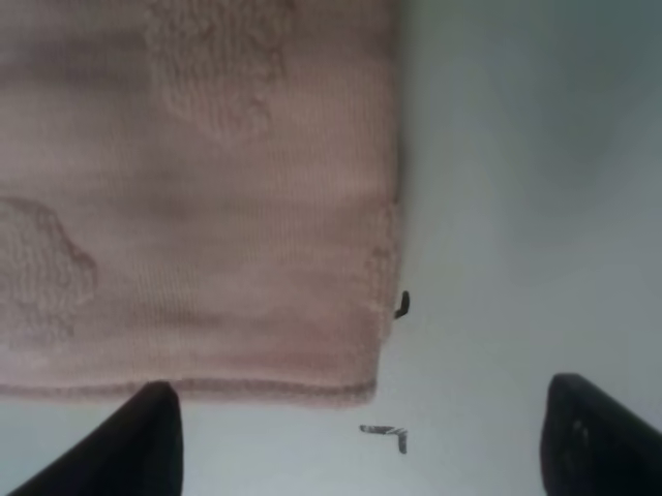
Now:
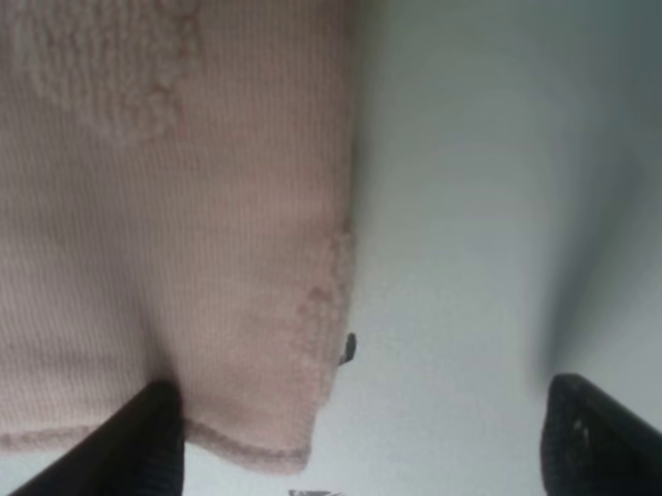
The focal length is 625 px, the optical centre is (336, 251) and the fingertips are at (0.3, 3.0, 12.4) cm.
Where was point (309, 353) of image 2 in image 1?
[375, 300]
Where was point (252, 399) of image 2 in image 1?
[331, 342]
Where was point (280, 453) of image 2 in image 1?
[354, 387]
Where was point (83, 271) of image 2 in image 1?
[199, 244]
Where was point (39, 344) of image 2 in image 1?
[164, 304]
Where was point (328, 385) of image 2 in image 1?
[389, 328]
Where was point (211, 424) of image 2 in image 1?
[296, 371]
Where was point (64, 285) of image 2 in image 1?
[185, 255]
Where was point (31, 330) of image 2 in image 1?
[159, 292]
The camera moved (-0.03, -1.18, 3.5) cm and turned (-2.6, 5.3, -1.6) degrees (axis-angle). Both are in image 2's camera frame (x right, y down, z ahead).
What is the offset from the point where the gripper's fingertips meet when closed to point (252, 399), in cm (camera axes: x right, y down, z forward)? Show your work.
In image 1: (331, 342)
Lens distortion: small
Without the rotation = (331, 342) rotated by (2.6, -5.3, 1.6) degrees = (271, 313)
Parallax in y = 313 - 399 = -86 px
Pixels from centre = 313 - 251 = 62 px
Depth = (focal length × move down - pixels from centre × move ahead) / parallax = (625 × (-1.18) - 62 × 3.5) / (-86) = (-737.5 - 217) / (-86) = -954.5 / (-86) = 11.1 cm
Right of the camera = (x - centre x) × depth / focal length = (252 - 336) × 11.1 / 625 = -1.5 cm
Down from the camera = (y - centre y) × depth / focal length = (399 - 251) × 11.1 / 625 = 2.6 cm
From the fingertips = (right, down, depth) - fingertips = (-1.5, 2.6, 11.1) - (0.3, 3.0, 12.4) = (-1.8, -0.4, -1.3) cm
Would closing now pinch that exact spot? yes
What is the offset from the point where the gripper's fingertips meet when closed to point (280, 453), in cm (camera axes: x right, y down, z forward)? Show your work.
In image 1: (354, 387)
Lens distortion: small
Without the rotation = (354, 387) rotated by (2.6, -5.3, 1.6) degrees = (293, 357)
Parallax in y = 357 - 453 = -96 px
Pixels from centre = 357 - 251 = 106 px
Depth = (focal length × move down - pixels from centre × move ahead) / parallax = (625 × (-1.18) - 106 × 3.5) / (-96) = (-737.5 - 371) / (-96) = -1108.5 / (-96) = 11.5 cm
Right of the camera = (x - centre x) × depth / focal length = (280 - 336) × 11.5 / 625 = -1.0 cm
Down from the camera = (y - centre y) × depth / focal length = (453 - 251) × 11.5 / 625 = 3.7 cm
From the fingertips = (right, down, depth) - fingertips = (-1.0, 3.7, 11.5) - (0.3, 3.0, 12.4) = (-1.3, 0.7, -0.9) cm
Would closing now pinch that exact spot? yes
